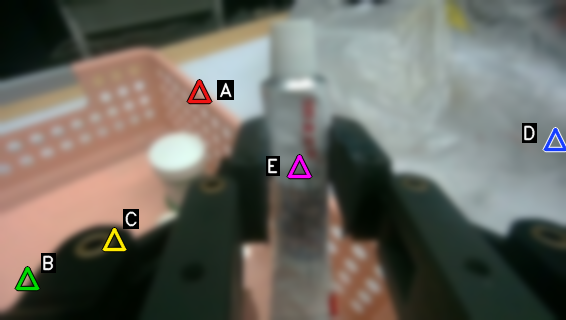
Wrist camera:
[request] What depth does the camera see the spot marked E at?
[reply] about 4 inches
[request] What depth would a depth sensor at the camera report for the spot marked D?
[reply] about 13 inches
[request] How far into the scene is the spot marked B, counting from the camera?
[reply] about 8 inches
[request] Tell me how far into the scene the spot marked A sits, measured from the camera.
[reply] about 9 inches
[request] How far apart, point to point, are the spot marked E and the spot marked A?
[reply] about 6 inches
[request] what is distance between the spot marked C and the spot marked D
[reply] about 17 inches
